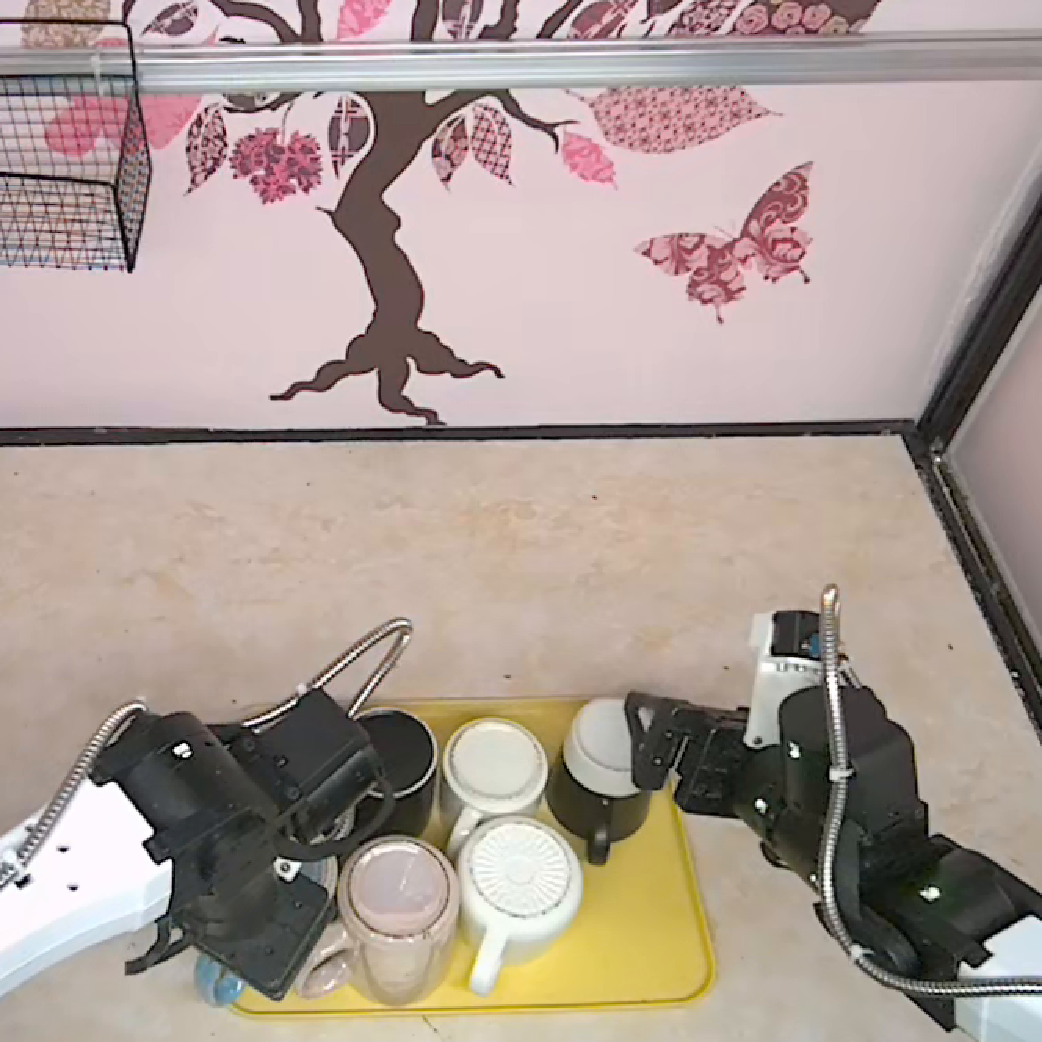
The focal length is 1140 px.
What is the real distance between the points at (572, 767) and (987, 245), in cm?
70.2
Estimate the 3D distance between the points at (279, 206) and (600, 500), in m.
0.442
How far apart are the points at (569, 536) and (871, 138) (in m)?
0.463
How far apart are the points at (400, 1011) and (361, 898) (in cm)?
12.5
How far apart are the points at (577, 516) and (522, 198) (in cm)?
32.2
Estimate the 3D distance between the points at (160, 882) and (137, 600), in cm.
61.7
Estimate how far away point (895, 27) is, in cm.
95.0
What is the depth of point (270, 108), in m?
1.004
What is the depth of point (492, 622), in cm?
108.6
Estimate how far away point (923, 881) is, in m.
0.607
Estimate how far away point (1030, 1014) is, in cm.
53.7
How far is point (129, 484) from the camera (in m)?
1.198
